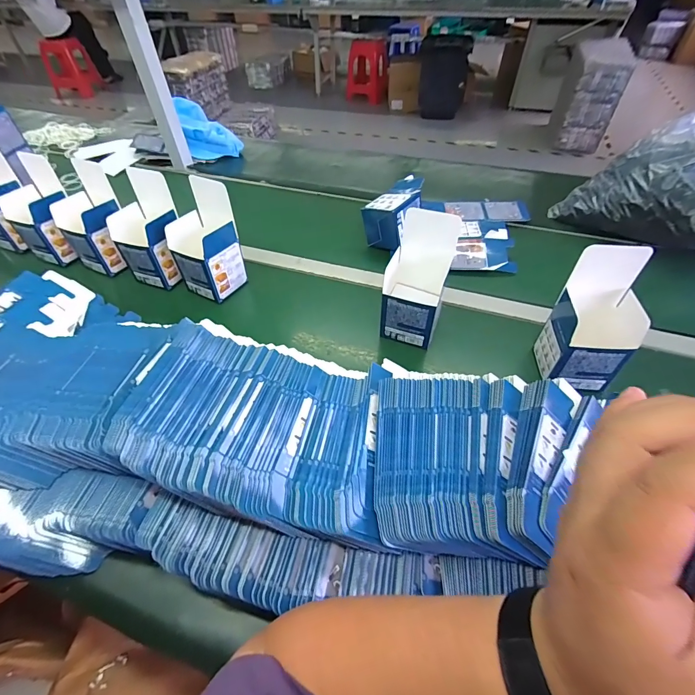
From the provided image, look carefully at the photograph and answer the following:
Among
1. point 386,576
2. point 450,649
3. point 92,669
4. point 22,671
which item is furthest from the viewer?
point 22,671

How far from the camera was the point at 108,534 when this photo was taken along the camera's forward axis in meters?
0.351

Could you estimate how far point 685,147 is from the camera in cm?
70.1

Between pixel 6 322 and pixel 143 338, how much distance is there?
0.676ft

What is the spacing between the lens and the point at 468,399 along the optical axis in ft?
1.264

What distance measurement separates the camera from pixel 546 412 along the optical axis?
0.362 metres

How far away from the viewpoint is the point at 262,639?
0.265 metres

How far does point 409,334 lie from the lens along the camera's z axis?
1.850ft

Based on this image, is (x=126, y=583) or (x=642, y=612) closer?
(x=642, y=612)

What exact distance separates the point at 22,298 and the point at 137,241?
0.629ft

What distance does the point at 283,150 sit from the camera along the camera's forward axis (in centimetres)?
110.7

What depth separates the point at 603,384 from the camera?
496 millimetres

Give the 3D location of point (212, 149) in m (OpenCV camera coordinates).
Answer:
(-0.382, -0.562, 1.019)

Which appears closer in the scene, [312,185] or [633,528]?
[633,528]

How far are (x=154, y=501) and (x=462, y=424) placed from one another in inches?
12.65

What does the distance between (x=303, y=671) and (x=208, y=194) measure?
2.048 ft

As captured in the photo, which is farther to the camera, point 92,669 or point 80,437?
point 92,669

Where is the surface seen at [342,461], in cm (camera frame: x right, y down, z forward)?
(-0.5, 11.1, 35.2)

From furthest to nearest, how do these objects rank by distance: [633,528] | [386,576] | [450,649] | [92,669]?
[92,669] → [386,576] → [450,649] → [633,528]

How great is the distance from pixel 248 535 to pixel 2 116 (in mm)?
1166

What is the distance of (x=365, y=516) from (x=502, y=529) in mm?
118

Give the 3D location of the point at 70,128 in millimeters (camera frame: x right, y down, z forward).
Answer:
(-914, -720, 1186)

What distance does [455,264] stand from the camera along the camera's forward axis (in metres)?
0.693
